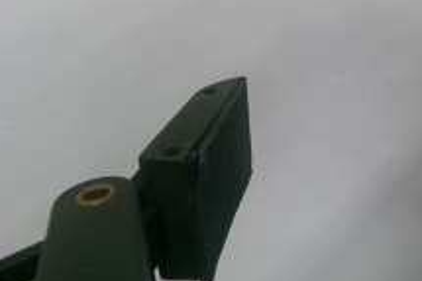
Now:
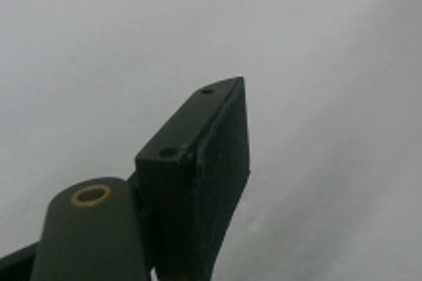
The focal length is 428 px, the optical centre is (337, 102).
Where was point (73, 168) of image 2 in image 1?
out of view
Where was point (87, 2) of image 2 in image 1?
hidden
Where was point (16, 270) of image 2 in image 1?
on the gripper
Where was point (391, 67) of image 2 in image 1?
[389, 253]
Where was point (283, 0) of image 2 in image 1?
[304, 190]
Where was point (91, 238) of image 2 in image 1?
on the gripper
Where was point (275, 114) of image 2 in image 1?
out of view
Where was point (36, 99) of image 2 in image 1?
out of view
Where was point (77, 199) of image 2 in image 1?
on the gripper
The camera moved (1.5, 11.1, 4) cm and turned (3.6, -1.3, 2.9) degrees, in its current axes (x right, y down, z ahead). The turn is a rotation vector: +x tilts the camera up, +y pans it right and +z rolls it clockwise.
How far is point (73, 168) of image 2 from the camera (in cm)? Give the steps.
Same point in image 1: out of view, so can't triangulate
Depth ≈ 14.5 cm
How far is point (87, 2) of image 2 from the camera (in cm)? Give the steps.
Same point in image 1: hidden, so can't triangulate
Depth ≈ 17.7 cm
